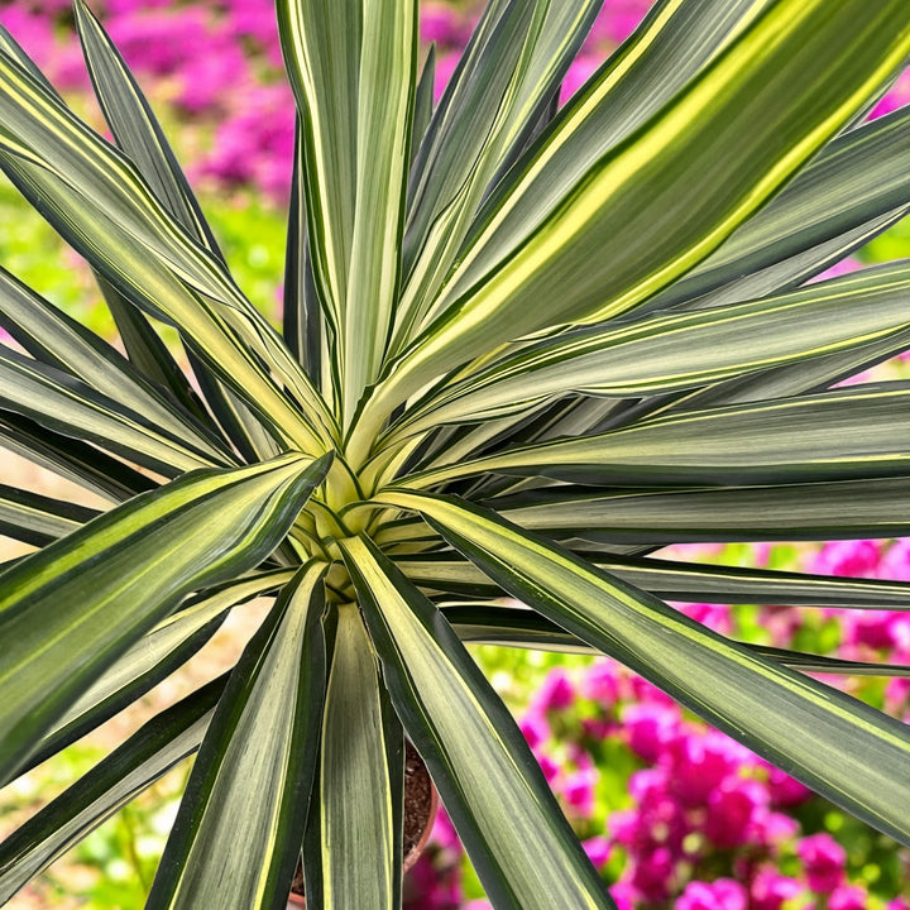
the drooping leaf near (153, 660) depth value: 38.3 in
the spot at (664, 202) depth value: 28.6 in
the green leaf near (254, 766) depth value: 34.6 in
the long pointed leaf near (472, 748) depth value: 34.0 in
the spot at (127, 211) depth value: 38.9 in
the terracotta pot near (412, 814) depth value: 49.2 in
